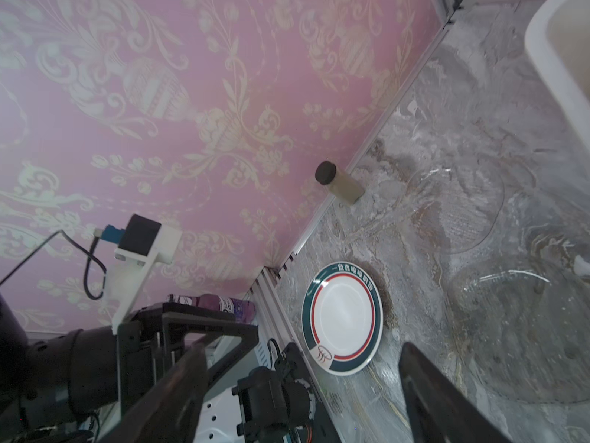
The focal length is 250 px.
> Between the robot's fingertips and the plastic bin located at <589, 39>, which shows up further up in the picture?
the plastic bin located at <589, 39>
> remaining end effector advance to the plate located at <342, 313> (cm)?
around 28.0 centimetres
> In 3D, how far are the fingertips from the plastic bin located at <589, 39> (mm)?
around 367 millimetres
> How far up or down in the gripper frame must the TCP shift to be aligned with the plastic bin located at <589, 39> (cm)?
up by 11.9 centimetres
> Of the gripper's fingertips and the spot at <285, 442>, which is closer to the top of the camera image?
the gripper's fingertips
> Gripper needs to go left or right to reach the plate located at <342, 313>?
right
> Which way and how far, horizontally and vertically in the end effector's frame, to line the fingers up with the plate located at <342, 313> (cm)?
right by 8.1 centimetres; down by 28.0 centimetres
